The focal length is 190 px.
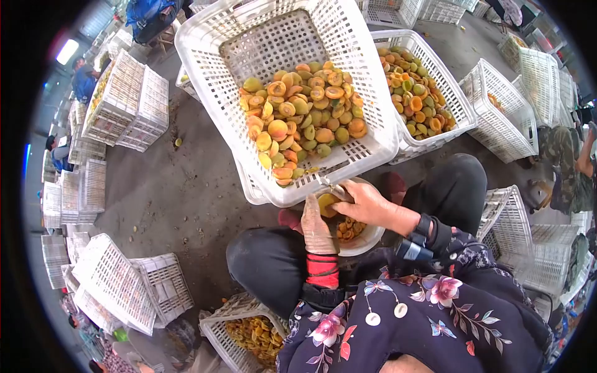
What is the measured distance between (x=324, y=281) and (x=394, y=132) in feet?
1.230

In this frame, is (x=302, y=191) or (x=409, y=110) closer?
(x=302, y=191)

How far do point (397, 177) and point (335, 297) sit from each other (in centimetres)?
55.8

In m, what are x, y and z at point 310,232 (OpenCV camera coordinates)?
(-0.012, 0.075, 0.356)

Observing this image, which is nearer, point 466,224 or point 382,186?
point 466,224

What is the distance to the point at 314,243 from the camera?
0.353 meters

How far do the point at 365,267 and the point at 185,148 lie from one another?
1.066 meters

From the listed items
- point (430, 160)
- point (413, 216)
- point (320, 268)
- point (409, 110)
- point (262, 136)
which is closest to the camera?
point (413, 216)

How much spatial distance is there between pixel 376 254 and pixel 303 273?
171 millimetres

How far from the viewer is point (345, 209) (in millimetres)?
356

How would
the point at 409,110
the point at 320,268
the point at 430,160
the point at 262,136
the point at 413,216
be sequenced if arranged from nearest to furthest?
the point at 413,216, the point at 320,268, the point at 262,136, the point at 409,110, the point at 430,160

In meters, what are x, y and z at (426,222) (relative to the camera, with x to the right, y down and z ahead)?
(0.192, 0.052, 0.292)

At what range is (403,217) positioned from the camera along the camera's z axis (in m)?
0.305

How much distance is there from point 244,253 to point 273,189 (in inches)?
7.83

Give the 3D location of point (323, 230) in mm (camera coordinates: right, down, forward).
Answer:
(13, 71, 359)

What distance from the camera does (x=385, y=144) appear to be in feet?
1.602

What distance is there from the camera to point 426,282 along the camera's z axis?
269 mm

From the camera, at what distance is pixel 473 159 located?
31.7 centimetres

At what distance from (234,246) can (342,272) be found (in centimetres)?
24.4

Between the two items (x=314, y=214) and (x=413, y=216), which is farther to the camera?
(x=314, y=214)

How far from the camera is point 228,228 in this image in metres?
0.831

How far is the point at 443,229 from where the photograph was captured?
0.925 ft

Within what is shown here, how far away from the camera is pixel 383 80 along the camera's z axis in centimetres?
35.1
